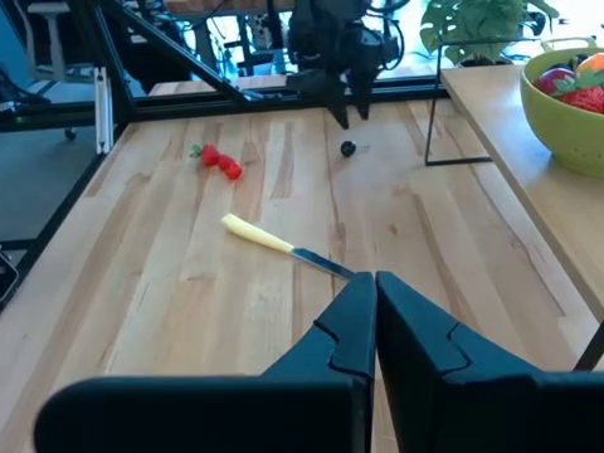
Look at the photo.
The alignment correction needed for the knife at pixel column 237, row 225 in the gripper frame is 0.144 m left and 0.127 m down.
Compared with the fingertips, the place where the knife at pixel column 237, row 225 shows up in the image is higher.
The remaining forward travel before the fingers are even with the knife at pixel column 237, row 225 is 0.387 m.
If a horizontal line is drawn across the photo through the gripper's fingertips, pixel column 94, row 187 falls above it.
